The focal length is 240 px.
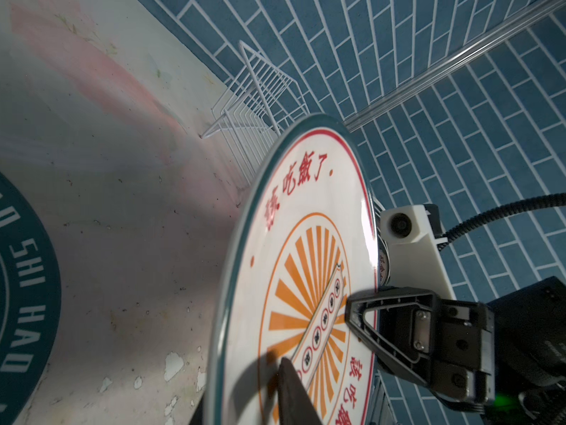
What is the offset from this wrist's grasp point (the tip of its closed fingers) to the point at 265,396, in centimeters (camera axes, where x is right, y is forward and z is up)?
(0.7, -1.6, 0.3)

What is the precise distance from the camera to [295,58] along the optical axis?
580mm

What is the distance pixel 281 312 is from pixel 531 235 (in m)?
0.797

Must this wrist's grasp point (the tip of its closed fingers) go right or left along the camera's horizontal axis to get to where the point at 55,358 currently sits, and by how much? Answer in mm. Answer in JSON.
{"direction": "left", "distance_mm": 125}

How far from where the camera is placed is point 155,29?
35.2 centimetres

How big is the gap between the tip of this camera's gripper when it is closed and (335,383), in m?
0.079

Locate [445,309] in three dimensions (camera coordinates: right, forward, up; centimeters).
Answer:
(11.1, 17.8, -6.4)

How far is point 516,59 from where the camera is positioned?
2.365 feet

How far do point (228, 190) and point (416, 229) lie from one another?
254 millimetres

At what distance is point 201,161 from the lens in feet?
1.084

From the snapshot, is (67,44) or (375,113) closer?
(67,44)

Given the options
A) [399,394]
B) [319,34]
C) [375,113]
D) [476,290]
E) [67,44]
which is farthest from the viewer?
[375,113]

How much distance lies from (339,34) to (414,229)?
515 millimetres

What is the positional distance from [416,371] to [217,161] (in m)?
0.330

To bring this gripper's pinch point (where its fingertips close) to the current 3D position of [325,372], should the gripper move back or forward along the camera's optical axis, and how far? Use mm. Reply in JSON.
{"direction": "forward", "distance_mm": 43}

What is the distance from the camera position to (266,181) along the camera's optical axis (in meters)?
0.072

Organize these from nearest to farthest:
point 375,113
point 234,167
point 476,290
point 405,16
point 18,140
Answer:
point 18,140 → point 234,167 → point 405,16 → point 476,290 → point 375,113

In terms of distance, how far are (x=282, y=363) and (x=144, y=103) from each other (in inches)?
11.98

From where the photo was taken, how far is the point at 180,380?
0.185 m

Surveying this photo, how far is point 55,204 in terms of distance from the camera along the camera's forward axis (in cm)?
15.2

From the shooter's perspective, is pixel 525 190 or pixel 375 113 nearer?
pixel 525 190

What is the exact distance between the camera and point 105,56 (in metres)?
0.246

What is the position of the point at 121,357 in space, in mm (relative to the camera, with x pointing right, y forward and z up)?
(-118, 152, -99)

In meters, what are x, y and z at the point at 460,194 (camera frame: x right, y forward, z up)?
(0.471, 0.719, 0.041)

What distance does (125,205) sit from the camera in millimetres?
201

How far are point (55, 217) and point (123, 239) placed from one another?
0.049 metres

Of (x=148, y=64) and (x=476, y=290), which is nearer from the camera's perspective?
(x=148, y=64)
